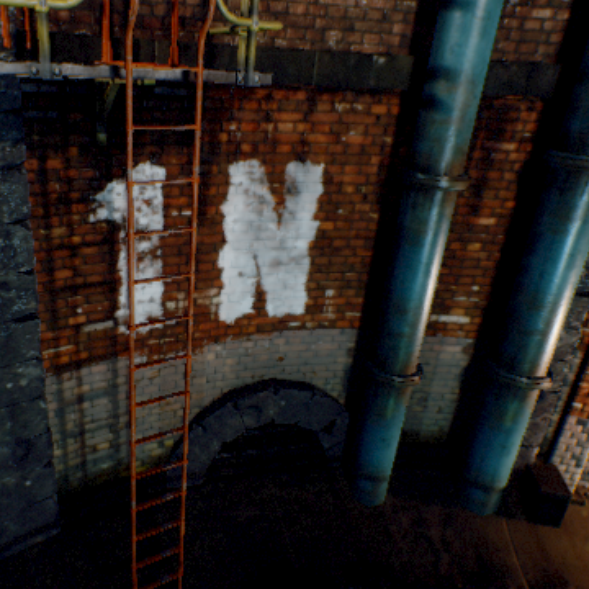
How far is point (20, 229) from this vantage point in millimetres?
3604

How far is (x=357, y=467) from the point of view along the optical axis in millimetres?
6107

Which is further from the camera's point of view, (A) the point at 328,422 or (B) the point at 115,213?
(A) the point at 328,422

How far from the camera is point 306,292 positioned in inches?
218

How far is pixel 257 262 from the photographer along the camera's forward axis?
517 cm

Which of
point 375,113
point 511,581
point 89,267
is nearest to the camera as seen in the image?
point 89,267

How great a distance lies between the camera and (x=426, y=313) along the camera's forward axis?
533 centimetres

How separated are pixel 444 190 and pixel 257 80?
2.13 m

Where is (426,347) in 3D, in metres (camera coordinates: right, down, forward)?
(1.41, 0.60, 6.18)

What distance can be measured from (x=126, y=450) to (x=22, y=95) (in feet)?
11.7

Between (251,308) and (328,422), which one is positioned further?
(328,422)

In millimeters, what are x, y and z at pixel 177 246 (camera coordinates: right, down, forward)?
(-1095, -441, 4696)

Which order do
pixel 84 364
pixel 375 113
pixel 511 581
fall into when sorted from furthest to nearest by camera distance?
pixel 511 581 → pixel 375 113 → pixel 84 364

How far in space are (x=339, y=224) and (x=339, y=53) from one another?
1569 mm

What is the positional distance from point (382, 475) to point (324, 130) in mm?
3764

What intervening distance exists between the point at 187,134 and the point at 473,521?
5247 mm

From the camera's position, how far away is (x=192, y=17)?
4.00 metres

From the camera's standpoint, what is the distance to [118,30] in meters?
3.74

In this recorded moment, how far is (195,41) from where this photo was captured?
4.09 m

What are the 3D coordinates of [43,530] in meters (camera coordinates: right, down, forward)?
(-2.43, 2.29, 4.73)

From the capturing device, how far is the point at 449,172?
4.76 metres

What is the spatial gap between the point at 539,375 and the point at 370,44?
360 centimetres

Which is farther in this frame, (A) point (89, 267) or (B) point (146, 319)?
(B) point (146, 319)
